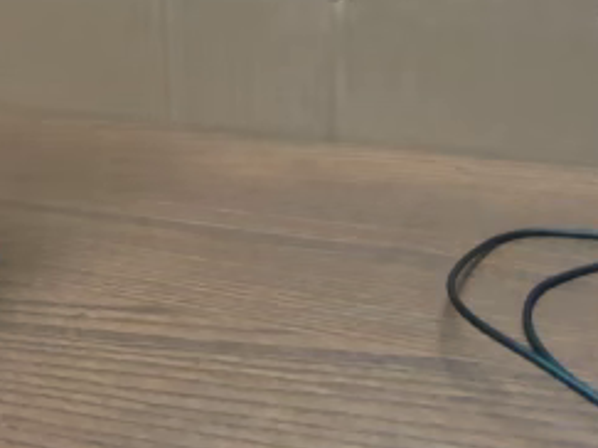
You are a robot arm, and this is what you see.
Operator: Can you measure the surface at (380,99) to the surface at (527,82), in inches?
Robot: Around 4.5 inches
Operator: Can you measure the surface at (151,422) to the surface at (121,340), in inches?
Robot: Around 2.6 inches
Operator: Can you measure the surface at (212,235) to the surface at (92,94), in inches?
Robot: Around 10.1 inches
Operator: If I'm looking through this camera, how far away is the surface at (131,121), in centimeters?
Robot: Around 70.7 centimeters
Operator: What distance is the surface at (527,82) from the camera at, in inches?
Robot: Around 23.5 inches
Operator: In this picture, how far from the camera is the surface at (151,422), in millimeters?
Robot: Around 374 millimeters
